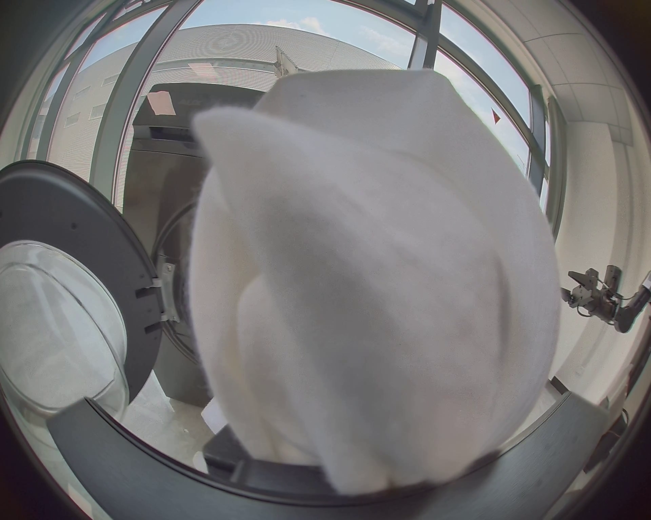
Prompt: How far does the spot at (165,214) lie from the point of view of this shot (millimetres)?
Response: 223 millimetres

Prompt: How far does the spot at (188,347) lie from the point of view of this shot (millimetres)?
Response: 314 millimetres

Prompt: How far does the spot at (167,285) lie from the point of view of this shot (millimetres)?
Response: 262 millimetres

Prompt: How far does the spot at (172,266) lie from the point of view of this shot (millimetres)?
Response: 257 millimetres

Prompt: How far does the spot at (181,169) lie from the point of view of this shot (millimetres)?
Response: 207 millimetres

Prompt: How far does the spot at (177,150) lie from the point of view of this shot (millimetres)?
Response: 192 millimetres

